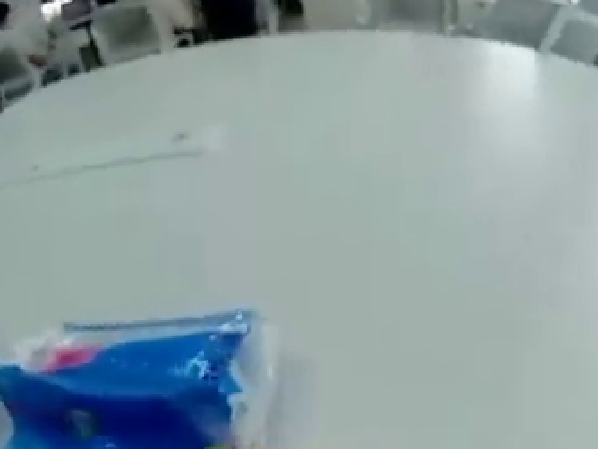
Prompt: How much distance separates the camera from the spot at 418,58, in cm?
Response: 59.4 centimeters

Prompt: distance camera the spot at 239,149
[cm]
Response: 35.0 centimeters

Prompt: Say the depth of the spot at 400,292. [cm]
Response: 20.2 centimeters

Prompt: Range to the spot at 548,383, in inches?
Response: 5.8 inches

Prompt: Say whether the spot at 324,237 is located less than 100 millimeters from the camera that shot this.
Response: Nope

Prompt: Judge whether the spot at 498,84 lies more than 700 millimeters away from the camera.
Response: Nope

